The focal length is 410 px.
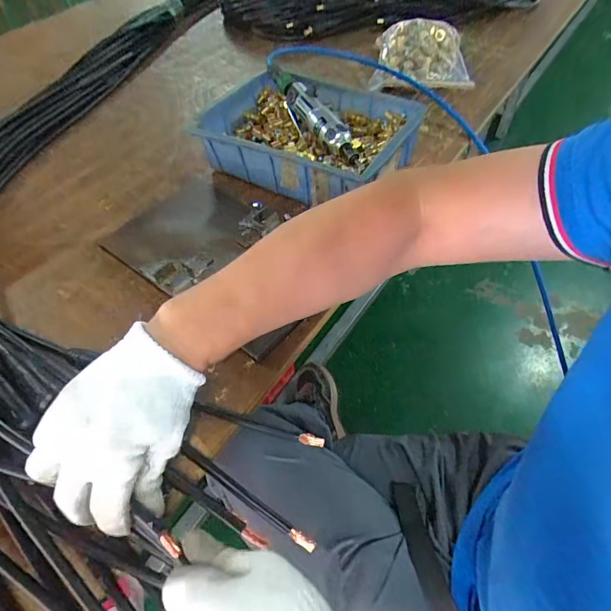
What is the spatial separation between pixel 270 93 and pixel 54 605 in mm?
706

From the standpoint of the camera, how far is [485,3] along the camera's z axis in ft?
3.039

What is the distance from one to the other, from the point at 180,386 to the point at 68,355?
0.691 ft

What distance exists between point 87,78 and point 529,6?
1010 millimetres

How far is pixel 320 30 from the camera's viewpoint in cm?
93.7

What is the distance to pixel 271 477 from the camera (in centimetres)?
45.0

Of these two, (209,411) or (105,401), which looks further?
(209,411)

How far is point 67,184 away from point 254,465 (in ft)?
1.735

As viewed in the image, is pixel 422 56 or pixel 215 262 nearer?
pixel 215 262

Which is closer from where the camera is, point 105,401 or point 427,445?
point 105,401

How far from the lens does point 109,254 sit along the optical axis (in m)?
0.545

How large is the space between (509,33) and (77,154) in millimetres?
966

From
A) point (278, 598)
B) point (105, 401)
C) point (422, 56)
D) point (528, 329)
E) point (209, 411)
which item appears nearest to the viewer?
point (278, 598)

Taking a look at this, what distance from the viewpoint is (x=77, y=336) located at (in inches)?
18.87

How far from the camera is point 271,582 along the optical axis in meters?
0.251

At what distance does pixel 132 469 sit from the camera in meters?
0.287

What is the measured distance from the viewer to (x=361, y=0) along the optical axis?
0.949 metres

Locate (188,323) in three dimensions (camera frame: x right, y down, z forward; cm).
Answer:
(-9.0, 1.4, 31.2)

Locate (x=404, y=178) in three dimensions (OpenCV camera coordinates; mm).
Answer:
(85, -109, 351)

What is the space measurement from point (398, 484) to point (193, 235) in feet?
1.349

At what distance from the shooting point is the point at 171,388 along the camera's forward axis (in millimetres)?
302

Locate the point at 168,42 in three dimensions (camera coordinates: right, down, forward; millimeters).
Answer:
(-325, -624, 963)

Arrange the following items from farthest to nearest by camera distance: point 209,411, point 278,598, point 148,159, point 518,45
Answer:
point 518,45 > point 148,159 > point 209,411 > point 278,598
